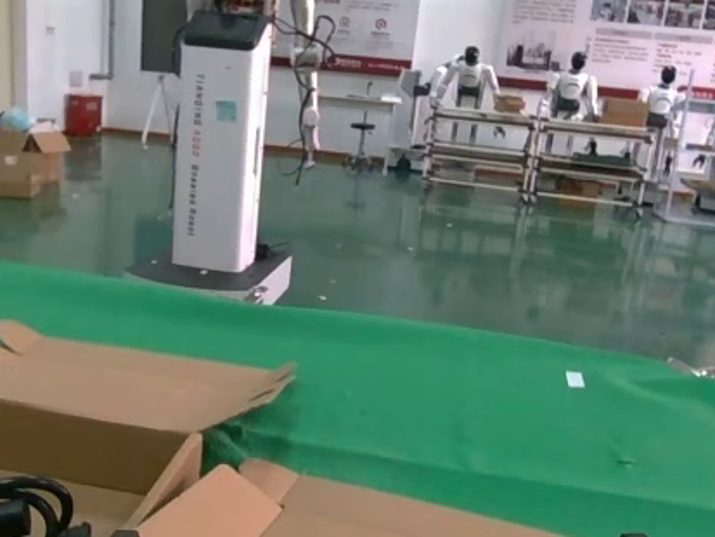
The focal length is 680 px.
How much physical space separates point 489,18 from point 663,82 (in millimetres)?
1697

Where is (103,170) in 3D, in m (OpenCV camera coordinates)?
(-2.239, -0.860, 5.858)

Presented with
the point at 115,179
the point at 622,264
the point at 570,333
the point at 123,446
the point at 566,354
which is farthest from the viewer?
the point at 115,179

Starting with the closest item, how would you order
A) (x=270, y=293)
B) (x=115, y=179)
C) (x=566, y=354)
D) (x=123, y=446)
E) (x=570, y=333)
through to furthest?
(x=123, y=446), (x=566, y=354), (x=270, y=293), (x=570, y=333), (x=115, y=179)

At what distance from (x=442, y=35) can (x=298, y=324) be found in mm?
6202

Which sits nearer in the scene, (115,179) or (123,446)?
(123,446)

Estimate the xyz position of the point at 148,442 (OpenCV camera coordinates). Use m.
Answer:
(-0.139, 0.115, 0.443)

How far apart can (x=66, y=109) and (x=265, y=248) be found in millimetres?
4757

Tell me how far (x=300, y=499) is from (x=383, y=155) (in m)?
6.410

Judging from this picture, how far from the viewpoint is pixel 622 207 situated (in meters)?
5.966

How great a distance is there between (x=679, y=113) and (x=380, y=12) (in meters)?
2.839

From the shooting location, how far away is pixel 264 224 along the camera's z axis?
439.8 cm

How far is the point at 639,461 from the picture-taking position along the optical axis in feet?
1.831

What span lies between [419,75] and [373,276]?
3.236 metres

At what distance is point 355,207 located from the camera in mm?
5070

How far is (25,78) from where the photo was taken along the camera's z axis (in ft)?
20.321

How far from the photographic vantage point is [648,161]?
19.545 feet

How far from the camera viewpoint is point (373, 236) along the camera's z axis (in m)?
4.394

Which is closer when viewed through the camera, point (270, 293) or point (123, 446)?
point (123, 446)

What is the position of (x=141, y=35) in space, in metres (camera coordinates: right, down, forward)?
(-2.231, -2.399, 6.864)

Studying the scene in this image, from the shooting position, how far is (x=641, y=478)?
1.758ft

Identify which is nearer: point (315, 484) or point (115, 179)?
point (315, 484)

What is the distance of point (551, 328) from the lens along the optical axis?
3.203 m
